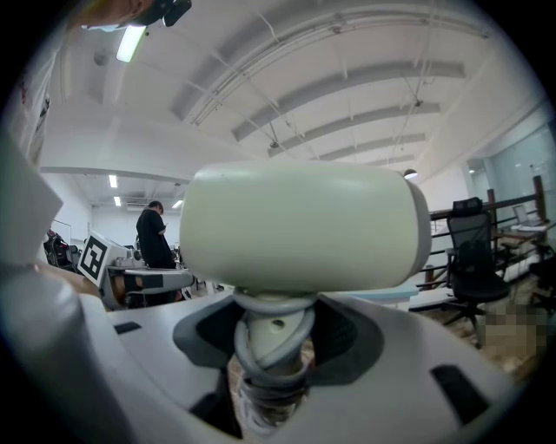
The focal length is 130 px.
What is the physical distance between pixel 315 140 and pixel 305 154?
2.931 ft

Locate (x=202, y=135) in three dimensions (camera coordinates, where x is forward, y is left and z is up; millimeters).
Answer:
(2332, 1675, 1943)

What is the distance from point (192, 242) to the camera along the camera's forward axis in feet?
0.159

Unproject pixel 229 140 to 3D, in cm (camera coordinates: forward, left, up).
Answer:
(294.2, 126.8, 214.3)

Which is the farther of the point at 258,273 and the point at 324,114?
the point at 324,114

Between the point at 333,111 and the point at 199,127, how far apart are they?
10.718 feet

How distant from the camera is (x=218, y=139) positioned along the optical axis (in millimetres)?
2656

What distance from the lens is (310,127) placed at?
332.0 centimetres

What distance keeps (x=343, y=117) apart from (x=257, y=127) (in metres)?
2.543

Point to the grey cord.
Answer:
[260,342]

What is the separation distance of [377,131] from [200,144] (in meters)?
5.177

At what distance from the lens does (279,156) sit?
446.5 cm

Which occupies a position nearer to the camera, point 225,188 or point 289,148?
point 225,188

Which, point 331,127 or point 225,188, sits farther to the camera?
point 331,127

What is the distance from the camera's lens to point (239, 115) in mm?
2415

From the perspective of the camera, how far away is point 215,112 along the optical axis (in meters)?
2.034

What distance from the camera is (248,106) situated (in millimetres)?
2213

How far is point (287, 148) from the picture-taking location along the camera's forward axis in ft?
13.111
